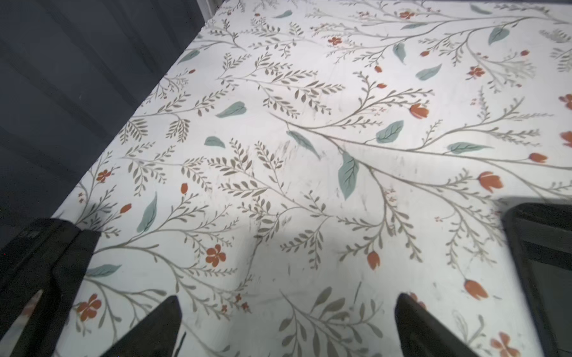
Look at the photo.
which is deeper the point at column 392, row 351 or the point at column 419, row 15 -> point at column 419, row 15
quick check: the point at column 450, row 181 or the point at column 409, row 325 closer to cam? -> point at column 409, row 325
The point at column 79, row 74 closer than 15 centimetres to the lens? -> No
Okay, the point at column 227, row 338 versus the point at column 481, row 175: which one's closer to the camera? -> point at column 227, row 338
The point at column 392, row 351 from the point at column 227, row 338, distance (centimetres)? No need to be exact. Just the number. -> 9
